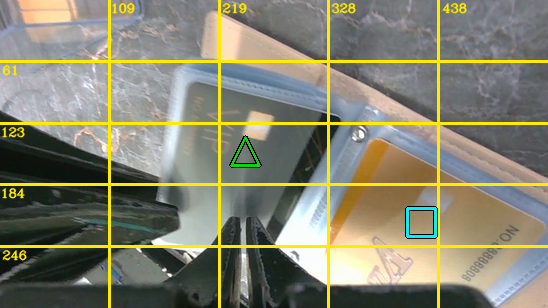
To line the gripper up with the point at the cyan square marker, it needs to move six centimetres right.
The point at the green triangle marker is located four centimetres from the end effector's fingertips.
